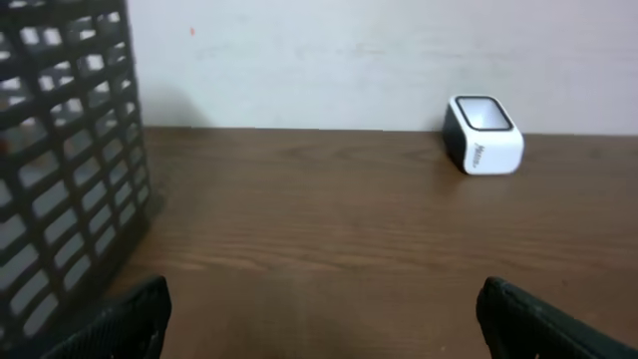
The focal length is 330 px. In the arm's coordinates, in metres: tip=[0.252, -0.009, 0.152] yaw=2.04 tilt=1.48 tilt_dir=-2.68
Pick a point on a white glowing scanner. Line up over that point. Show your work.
White glowing scanner: pixel (481, 134)
Going straight down, the gripper lands: below the picture
Gap right in the picture: about 0.231 m
Gap up in the picture: about 0.357 m
Picture right, in the arm's axes = (cos(yaw), sin(yaw)) = (cos(2.04), sin(2.04)) = (-0.452, 0.892)
Picture up, in the arm's axes = (-sin(yaw), cos(yaw)) = (-0.892, -0.452)
Move = gap right * picture right + gap up * picture up = 0.231 * (-0.452, 0.892) + 0.357 * (-0.892, -0.452) = (-0.423, 0.045) m
New position = tip + move = (0.252, -0.009) + (-0.423, 0.045) = (-0.171, 0.036) m
Length of the move = sqrt((-0.423)^2 + 0.045^2) = 0.425 m
Lined up before moving (within 0.02 m)? 0.425 >= 0.02, so no
